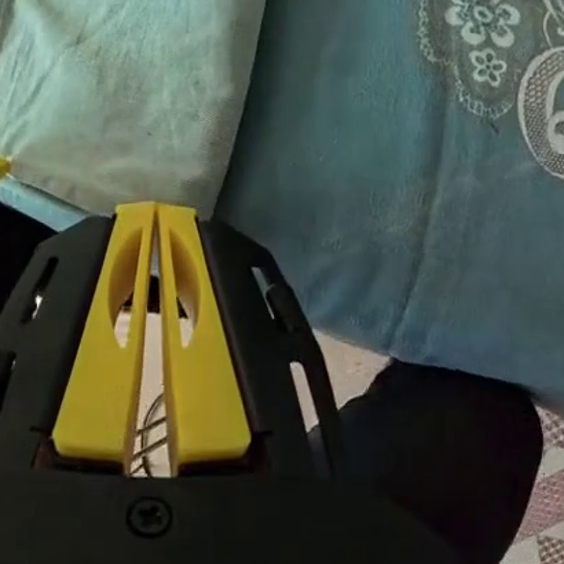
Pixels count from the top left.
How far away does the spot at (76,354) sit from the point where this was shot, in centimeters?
6.9 centimeters.

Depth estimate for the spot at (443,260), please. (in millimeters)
The camera is 196 millimeters from the spot at (443,260).

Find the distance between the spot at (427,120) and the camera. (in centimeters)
Depth: 19.5 centimeters.

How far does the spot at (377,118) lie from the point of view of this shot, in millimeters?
The depth is 203 millimeters.

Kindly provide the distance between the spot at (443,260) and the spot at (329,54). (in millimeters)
It comes to 131 millimeters.

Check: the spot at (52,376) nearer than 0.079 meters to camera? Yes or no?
yes

